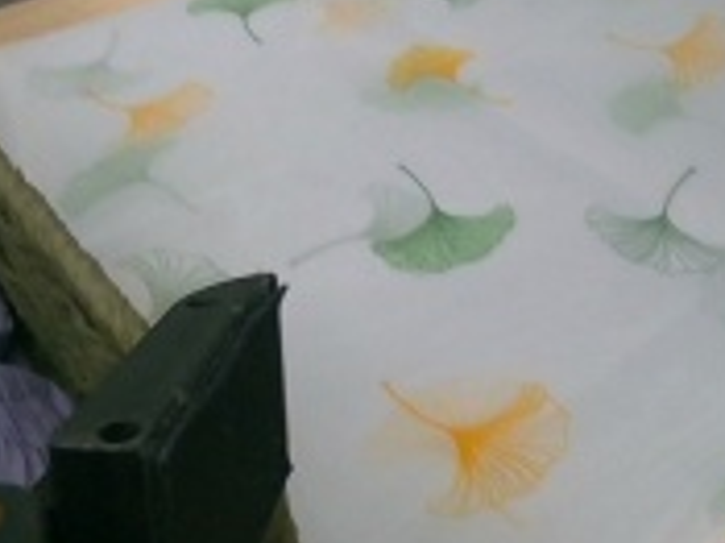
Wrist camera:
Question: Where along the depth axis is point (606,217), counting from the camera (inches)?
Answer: about 13.2 inches

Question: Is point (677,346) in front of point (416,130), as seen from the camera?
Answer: yes

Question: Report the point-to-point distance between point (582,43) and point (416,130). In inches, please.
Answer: about 4.3 inches

